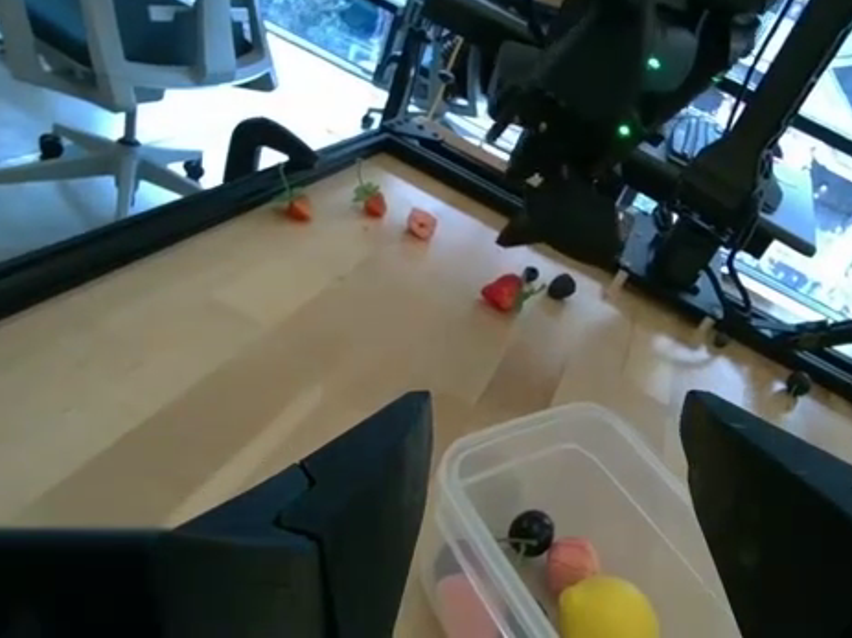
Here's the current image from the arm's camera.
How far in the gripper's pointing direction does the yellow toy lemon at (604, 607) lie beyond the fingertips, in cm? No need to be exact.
approx. 12 centimeters
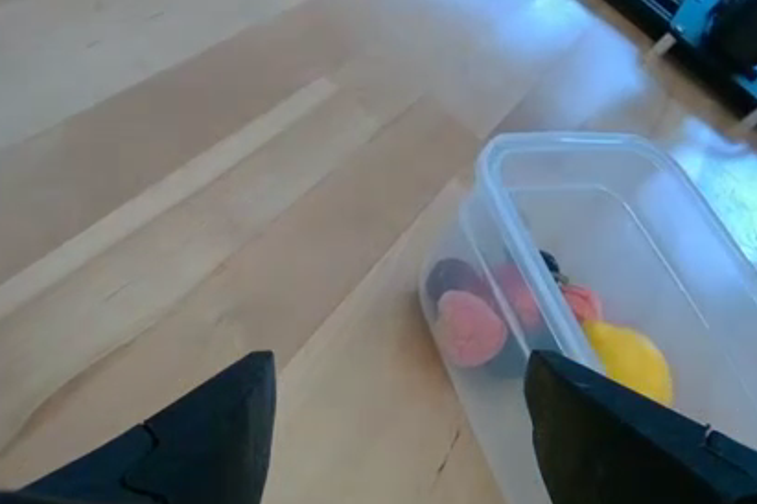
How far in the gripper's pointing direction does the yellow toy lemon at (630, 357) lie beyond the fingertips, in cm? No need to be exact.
approx. 14 centimeters
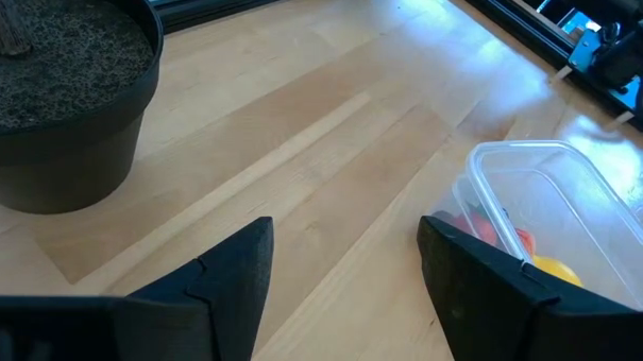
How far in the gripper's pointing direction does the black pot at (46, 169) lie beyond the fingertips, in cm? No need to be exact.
approx. 4 centimeters
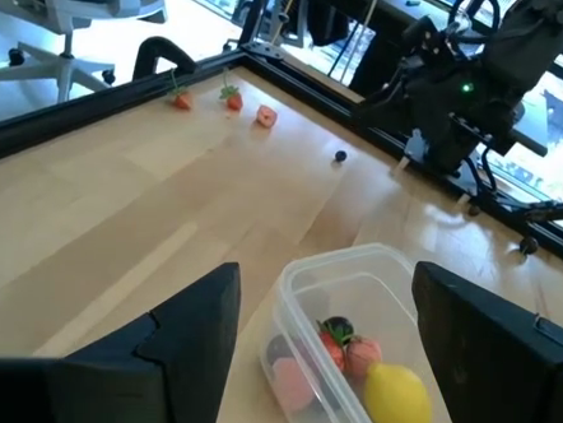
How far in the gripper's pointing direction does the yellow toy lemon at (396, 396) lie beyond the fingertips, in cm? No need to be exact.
approx. 12 centimeters
